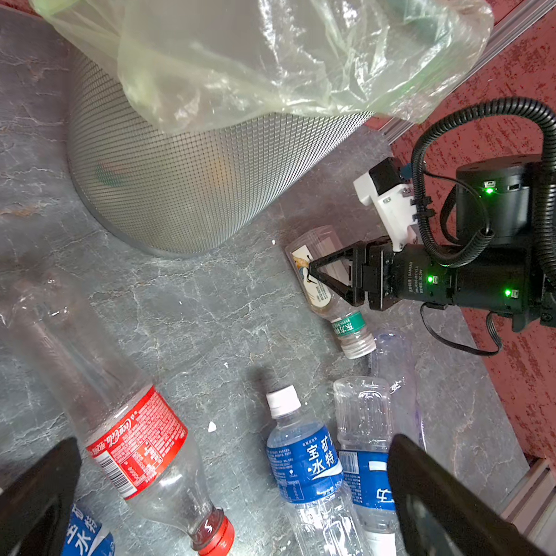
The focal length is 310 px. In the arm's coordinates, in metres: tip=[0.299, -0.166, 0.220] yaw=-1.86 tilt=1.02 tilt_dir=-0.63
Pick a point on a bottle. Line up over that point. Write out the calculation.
Bottle: at (136, 439)
Where the gripper would land: (122, 451)
Offset right in the image ≈ 0.008 m
Offset up in the image ≈ 0.008 m
Image right, in the arm's axes = (cos(yaw), sin(yaw)) = (cos(-1.86), sin(-1.86)) = (-0.285, -0.958)
Image up, in the arm's axes = (-sin(yaw), cos(yaw)) = (0.958, -0.285)
Move = offset right × image right + offset up × image up = 0.008 × (-0.285, -0.958) + 0.008 × (0.958, -0.285) = (0.005, -0.010) m
New position = tip + move = (0.299, -0.166) + (0.005, -0.010) = (0.304, -0.176) m
Length of the move = √(0.005² + (-0.010)²) = 0.011 m
Lined up to begin with (within 0.02 m)? 0.011 < 0.02, so yes
